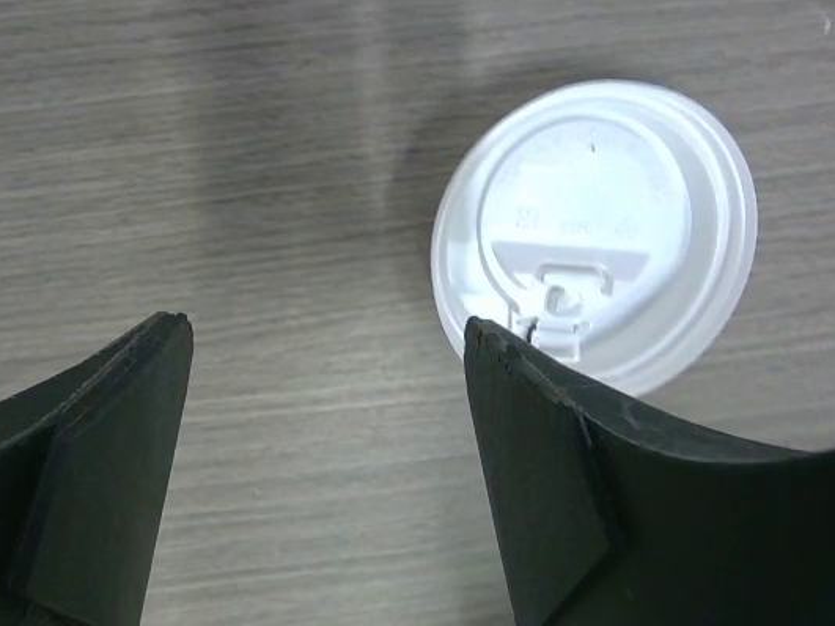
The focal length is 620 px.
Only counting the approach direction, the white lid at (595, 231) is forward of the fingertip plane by 0.040 m.
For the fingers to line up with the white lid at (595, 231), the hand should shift 0.080 m right.
